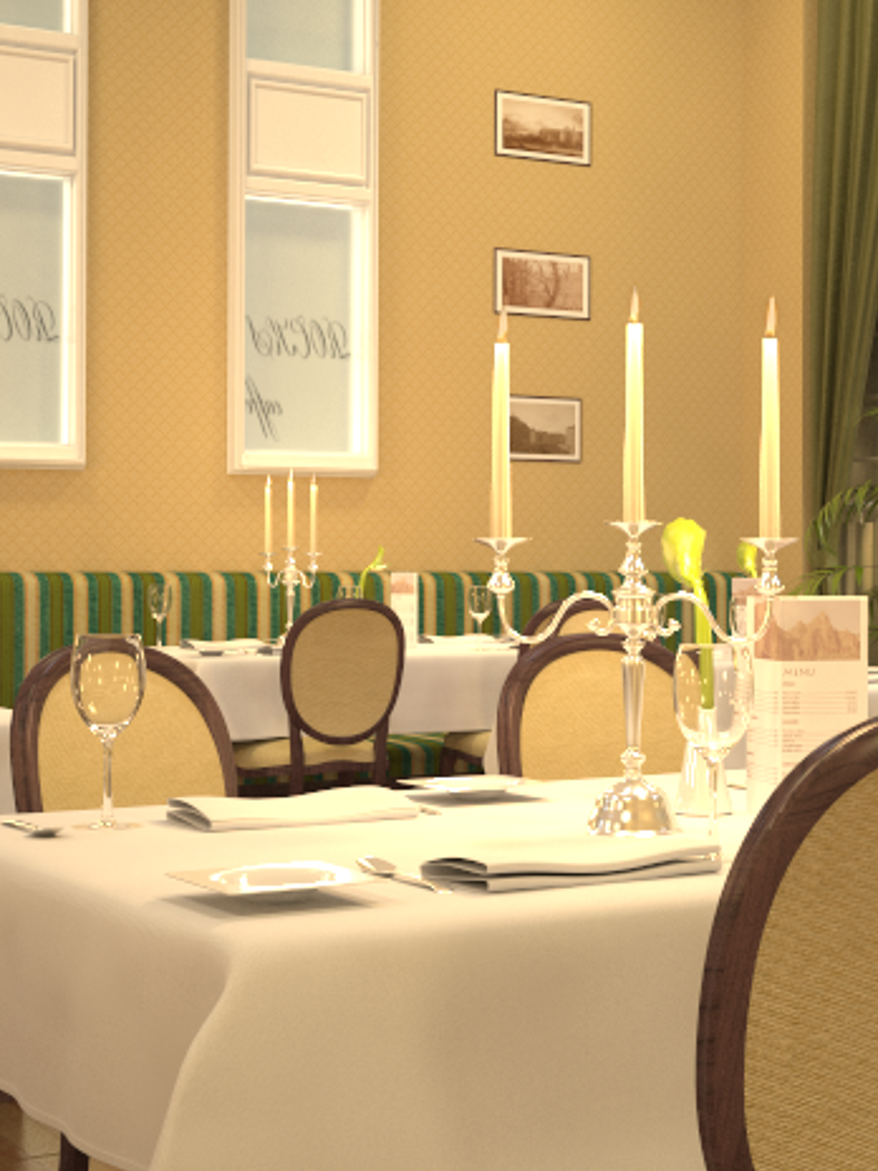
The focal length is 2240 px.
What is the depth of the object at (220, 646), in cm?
805.2
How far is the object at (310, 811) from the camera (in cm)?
274.3
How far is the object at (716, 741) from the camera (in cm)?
239.5
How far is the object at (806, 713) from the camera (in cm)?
277.6
